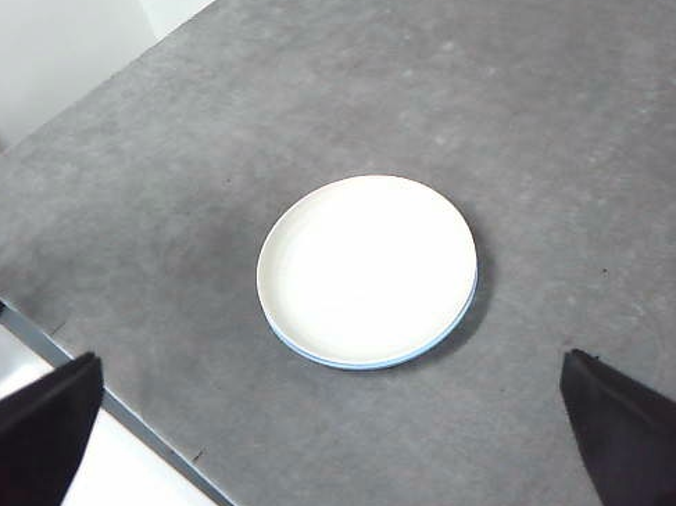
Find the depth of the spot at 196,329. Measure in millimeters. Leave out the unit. 601
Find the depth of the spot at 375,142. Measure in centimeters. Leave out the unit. 71.0
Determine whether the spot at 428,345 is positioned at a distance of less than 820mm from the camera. Yes.
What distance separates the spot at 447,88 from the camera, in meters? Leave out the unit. 0.741
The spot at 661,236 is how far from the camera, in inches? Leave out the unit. 22.0
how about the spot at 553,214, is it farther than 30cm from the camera Yes.
